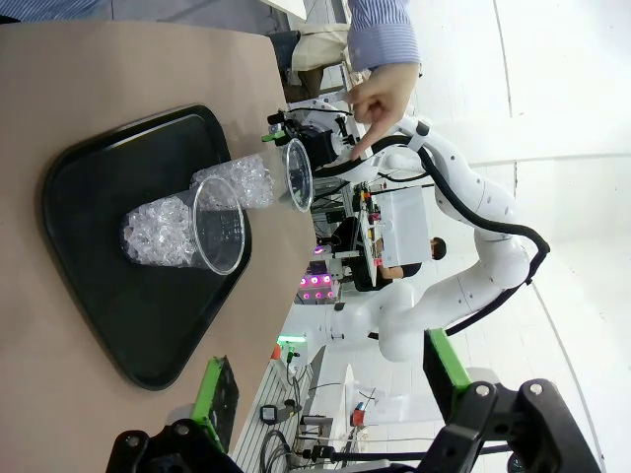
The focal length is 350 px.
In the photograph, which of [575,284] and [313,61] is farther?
[575,284]

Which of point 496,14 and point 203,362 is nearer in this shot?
point 203,362

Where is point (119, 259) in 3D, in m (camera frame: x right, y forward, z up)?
(-0.205, 0.319, -0.004)

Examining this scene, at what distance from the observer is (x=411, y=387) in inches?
112.84

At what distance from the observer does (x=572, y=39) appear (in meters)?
2.711

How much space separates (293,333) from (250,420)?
0.870 ft

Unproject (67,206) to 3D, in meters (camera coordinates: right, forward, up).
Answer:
(-0.225, 0.255, 0.044)

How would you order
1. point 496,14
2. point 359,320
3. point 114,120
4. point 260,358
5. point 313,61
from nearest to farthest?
point 114,120 → point 260,358 → point 359,320 → point 313,61 → point 496,14

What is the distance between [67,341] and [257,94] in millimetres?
598

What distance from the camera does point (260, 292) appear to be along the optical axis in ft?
2.111

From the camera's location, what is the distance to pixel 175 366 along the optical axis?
380 mm

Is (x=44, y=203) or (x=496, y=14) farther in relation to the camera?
(x=496, y=14)

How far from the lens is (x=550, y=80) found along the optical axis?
3.075m

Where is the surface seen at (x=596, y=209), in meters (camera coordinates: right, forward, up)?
(3.578, 3.656, 0.608)

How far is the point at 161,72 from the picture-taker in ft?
1.235

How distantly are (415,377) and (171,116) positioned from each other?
119.56 inches

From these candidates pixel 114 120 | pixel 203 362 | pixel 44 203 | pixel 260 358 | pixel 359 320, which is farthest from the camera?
pixel 359 320

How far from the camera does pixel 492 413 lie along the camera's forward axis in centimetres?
9.3

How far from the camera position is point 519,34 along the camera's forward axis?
9.586 feet

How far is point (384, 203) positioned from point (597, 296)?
103.33 inches

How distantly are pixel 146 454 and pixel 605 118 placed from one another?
4821 millimetres

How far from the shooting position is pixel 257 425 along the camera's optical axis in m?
0.799

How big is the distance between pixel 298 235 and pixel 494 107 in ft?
12.014
